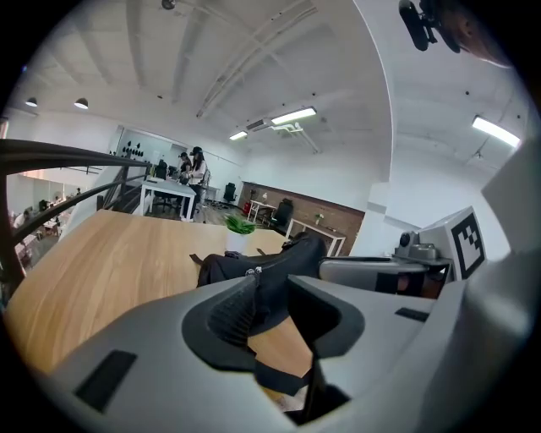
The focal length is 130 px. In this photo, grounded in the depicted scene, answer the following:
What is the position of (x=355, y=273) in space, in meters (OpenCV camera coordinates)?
(0.080, 0.056, 0.103)

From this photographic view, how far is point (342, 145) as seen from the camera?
2917mm

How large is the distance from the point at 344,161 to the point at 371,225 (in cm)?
174.4

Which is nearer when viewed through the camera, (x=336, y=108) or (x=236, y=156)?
(x=336, y=108)

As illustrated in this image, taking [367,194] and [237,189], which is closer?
[367,194]

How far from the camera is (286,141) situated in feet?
13.332

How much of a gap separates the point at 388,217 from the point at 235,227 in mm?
2956

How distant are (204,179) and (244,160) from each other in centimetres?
410.9

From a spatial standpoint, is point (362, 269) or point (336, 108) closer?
point (362, 269)

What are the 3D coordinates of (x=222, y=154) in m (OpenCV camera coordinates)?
(-2.238, -2.828, 5.387)

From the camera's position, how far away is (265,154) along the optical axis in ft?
16.472

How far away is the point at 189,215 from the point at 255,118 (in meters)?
3.751

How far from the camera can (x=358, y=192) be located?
2628 millimetres

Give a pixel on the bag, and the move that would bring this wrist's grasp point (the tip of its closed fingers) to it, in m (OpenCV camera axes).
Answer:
[298, 254], offset (0.064, 0.050, 0.211)

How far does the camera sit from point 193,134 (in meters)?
4.469

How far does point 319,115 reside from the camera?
2485 millimetres

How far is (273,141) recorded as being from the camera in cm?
442.6

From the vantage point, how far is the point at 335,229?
117.98 inches
